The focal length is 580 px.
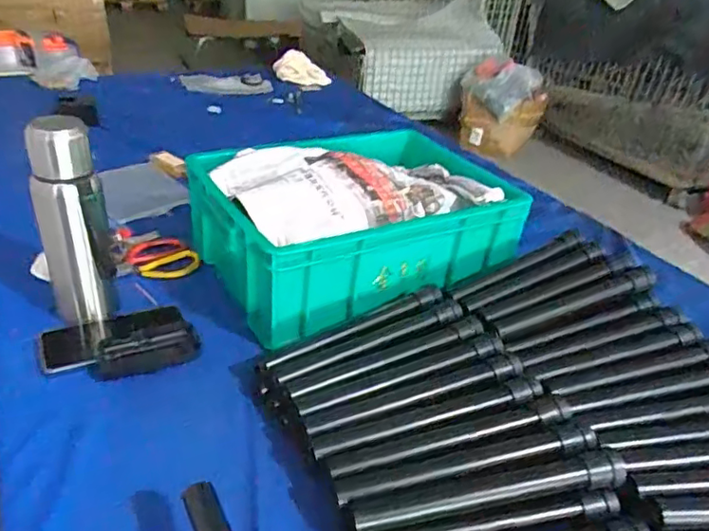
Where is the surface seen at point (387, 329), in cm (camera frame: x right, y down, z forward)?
(3.9, 7.5, 67.2)

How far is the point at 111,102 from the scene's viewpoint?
1415mm

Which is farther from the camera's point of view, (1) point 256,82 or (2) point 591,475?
(1) point 256,82

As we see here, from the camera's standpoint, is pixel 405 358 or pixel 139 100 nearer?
pixel 405 358

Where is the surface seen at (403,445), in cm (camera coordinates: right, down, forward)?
(4.5, 16.6, 53.0)

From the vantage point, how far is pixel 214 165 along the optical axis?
0.797 m

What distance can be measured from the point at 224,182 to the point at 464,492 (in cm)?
50.8

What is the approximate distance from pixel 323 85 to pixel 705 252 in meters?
1.761

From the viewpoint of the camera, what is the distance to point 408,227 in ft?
2.312

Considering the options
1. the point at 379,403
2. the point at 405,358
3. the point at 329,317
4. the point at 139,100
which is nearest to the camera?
the point at 379,403

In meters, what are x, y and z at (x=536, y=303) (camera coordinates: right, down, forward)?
(0.225, 0.048, 0.720)

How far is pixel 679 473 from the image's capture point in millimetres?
531

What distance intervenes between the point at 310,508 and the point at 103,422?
0.803 ft

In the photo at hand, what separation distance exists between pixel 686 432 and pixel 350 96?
1.248 meters

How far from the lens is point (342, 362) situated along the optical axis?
2.032 ft

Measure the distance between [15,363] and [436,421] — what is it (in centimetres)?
47.6

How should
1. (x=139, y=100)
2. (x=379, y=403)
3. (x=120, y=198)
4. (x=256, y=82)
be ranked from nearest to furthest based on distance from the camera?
(x=379, y=403)
(x=120, y=198)
(x=139, y=100)
(x=256, y=82)

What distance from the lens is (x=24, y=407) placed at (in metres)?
0.594

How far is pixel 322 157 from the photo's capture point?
2.729 ft

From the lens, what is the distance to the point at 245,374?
62.9cm

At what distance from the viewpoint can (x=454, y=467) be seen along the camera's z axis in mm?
514

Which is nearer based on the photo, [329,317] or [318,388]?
[318,388]

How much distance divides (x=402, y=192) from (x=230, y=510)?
46.5cm
